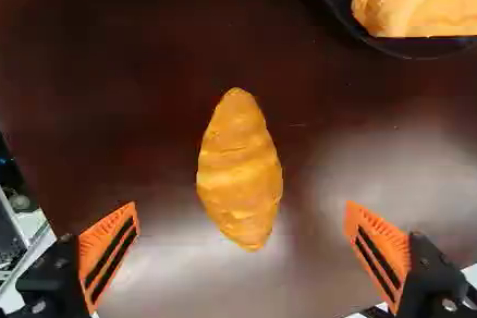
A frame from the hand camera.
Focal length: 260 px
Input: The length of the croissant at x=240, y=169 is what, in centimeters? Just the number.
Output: 12.6
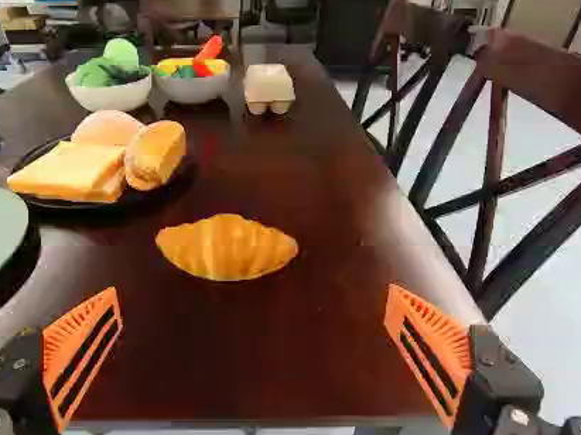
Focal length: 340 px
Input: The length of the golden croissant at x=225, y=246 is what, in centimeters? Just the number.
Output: 13.9
